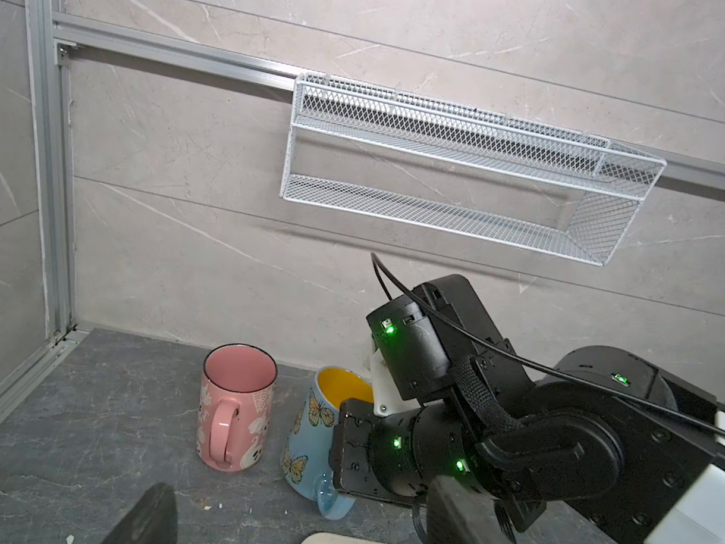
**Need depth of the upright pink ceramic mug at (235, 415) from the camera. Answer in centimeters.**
About 41.6cm from the camera.

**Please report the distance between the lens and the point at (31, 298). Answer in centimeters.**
I'd say 55.5cm.

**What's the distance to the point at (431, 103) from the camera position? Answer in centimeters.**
It's roughly 55.9cm from the lens.

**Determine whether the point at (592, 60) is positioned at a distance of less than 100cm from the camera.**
Yes

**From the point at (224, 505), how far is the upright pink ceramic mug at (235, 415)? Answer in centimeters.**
Around 9.6cm, point to point.

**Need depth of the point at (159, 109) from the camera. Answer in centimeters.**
Approximately 54.8cm.

